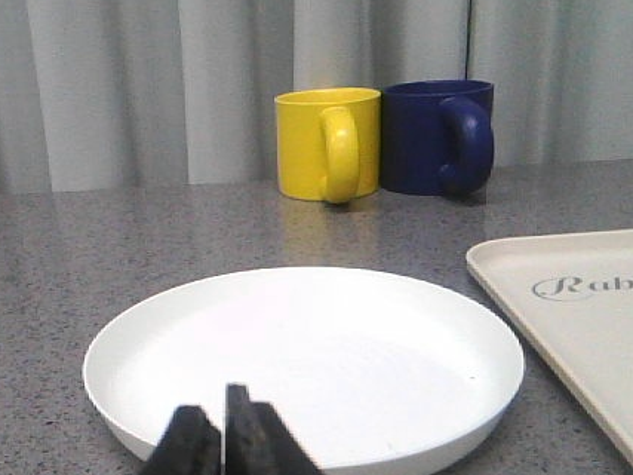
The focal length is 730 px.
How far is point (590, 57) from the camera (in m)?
0.643
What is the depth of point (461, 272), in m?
0.435
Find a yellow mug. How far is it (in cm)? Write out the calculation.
Location: (328, 134)
Edge pixels: (277, 145), (377, 145)
Size in the image = 377 - 277 = 100 px
Physical size ≈ 8.2 cm
Distance = focal length × physical size / size in the image = 730 × 8.2 / 100 = 59.9 cm
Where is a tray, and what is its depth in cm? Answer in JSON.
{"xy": [601, 300], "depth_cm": 37.6}
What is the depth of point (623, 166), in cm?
63.6
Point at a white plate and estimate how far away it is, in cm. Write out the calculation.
Location: (387, 371)
Edge pixels: (97, 337), (505, 407)
Size in the image = √((505 - 97)² + (407 - 337)²) = 414 px
Physical size ≈ 17.7 cm
Distance = focal length × physical size / size in the image = 730 × 17.7 / 414 = 31.2 cm
